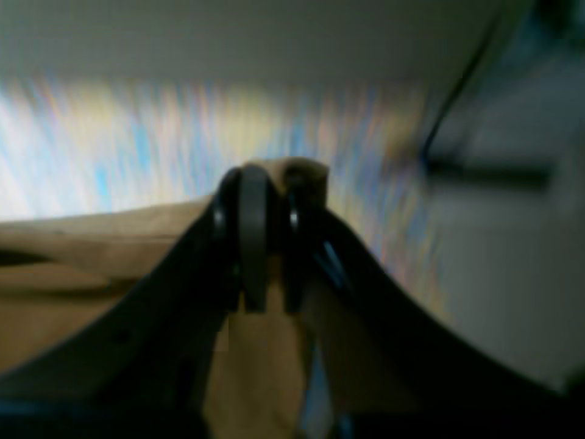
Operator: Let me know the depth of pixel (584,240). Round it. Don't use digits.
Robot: forty-five centimetres
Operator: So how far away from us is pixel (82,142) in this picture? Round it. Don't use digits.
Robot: forty-four centimetres
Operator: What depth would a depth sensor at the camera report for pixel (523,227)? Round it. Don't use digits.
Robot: forty-five centimetres
